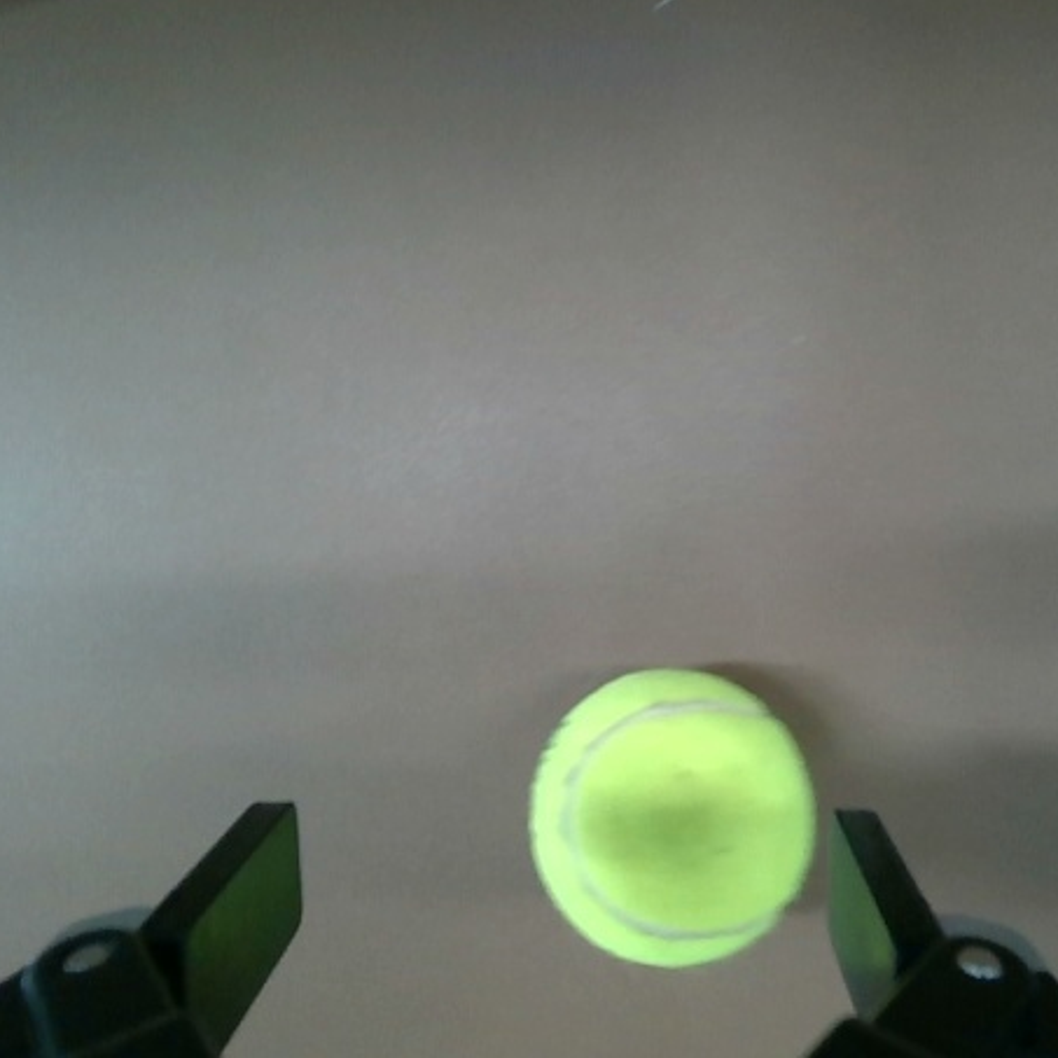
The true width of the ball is 7.0 centimeters.
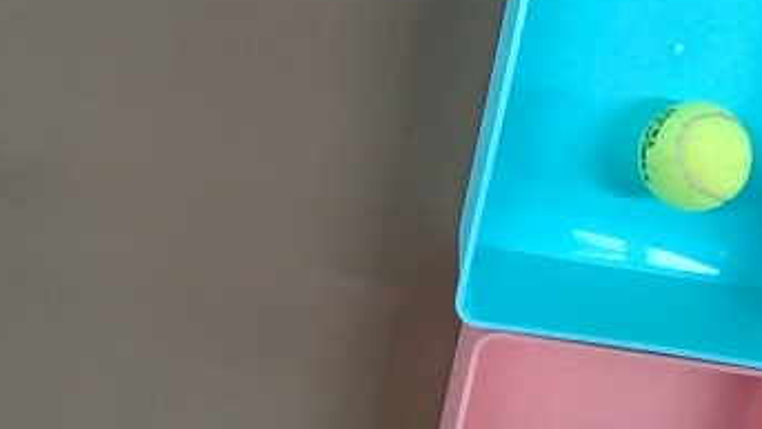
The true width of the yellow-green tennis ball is 6.3 centimeters.
